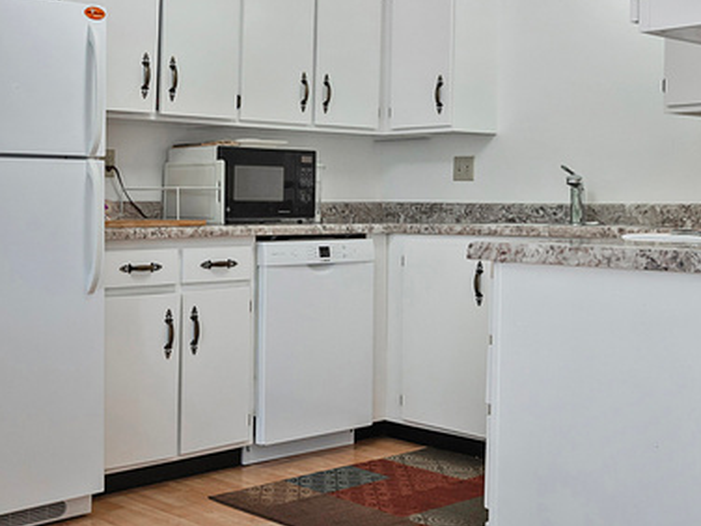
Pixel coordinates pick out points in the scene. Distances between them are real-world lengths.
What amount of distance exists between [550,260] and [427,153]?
2953 mm

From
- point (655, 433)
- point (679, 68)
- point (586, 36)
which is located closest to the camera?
point (655, 433)

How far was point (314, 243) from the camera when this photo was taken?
4.16 meters

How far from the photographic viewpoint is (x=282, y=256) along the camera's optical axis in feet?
13.3

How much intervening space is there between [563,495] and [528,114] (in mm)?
2809

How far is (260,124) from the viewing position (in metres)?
4.31

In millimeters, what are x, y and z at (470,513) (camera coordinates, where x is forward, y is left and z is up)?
(3585, -385, -839)

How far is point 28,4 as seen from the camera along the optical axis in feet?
9.68

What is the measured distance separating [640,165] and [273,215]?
1.52m

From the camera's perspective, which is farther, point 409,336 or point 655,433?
point 409,336

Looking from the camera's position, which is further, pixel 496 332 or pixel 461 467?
pixel 461 467

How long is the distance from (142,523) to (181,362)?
64 cm

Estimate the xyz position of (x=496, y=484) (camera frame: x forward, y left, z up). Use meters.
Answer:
(2.36, -0.31, -0.49)

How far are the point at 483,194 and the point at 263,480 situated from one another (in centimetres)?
182

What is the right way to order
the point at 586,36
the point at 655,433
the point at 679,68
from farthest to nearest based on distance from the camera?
the point at 586,36, the point at 679,68, the point at 655,433

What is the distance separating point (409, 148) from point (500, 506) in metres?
3.06

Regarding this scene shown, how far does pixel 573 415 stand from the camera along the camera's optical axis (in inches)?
87.4

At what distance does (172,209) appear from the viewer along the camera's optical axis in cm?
428

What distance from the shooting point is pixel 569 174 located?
15.0 ft

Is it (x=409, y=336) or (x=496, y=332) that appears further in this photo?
(x=409, y=336)

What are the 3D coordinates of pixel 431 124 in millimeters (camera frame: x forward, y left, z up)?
(4698, -349, 635)

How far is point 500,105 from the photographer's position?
4873 mm

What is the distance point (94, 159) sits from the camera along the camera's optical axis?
3.15m
